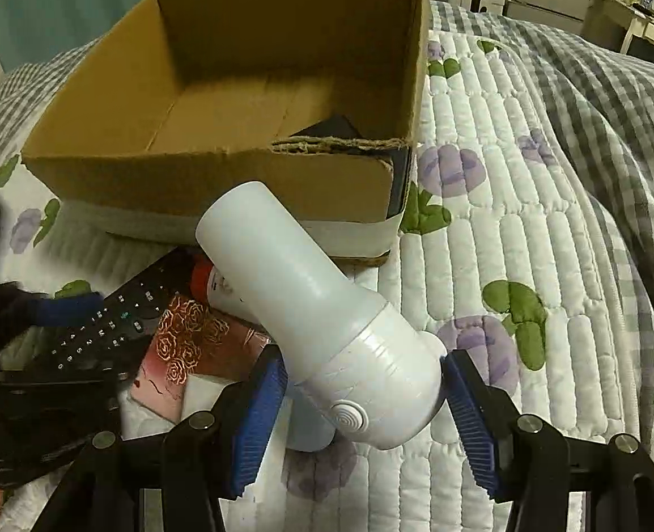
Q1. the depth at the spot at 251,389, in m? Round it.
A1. 0.09m

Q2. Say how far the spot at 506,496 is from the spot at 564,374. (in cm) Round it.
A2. 11cm

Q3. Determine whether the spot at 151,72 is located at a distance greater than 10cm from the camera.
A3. yes

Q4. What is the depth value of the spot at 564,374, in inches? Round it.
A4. 5in

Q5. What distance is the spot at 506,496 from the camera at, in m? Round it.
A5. 0.06m

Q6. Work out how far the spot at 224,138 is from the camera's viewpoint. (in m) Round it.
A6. 0.25m

